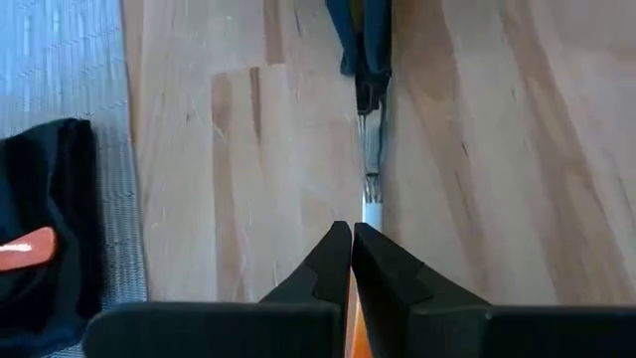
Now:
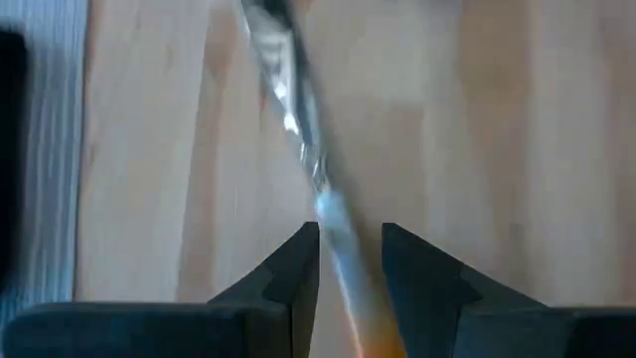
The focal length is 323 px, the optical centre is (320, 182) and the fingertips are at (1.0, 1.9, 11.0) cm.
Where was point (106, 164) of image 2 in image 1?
[157, 206]
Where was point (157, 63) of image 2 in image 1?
[180, 124]
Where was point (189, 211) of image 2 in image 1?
[217, 227]
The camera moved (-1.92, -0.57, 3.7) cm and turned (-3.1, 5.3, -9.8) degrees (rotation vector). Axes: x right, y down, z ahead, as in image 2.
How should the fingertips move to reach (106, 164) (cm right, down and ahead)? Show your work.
Same point in image 1: (157, 206)
Lens distortion: small, but the point shifts too little to triangulate reliably
Depth ≈ 11.6 cm
Right of the camera = (x − centre x) × depth / focal length = (106 − 320) × 11.6 / 323 = -7.7 cm
Down from the camera = (y − centre y) × depth / focal length = (164 − 182) × 11.6 / 323 = -0.6 cm
Offset = (right, down, depth) − fingertips = (-7.7, -0.6, 11.6) − (1.0, 1.9, 11.0) = (-8.7, -2.5, 0.6) cm
Between the fingers? no
